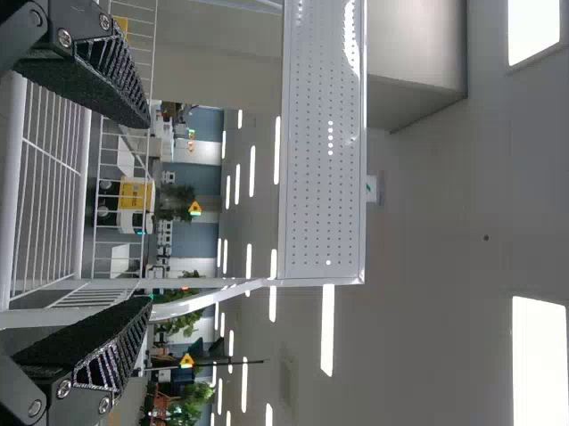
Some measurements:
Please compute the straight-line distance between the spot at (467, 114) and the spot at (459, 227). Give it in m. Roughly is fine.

About 0.7 m

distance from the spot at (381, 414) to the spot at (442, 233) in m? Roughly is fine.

About 1.6 m

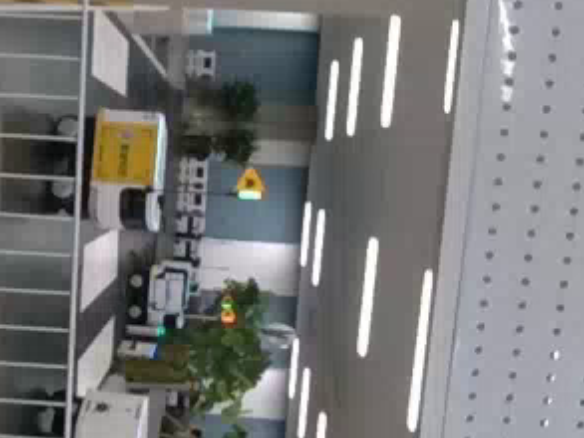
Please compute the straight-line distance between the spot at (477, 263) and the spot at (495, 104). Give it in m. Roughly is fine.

About 0.1 m

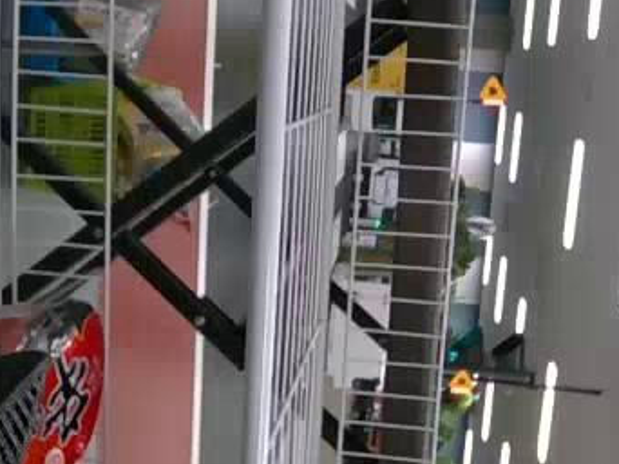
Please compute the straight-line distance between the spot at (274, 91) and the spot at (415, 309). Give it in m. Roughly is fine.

About 0.3 m

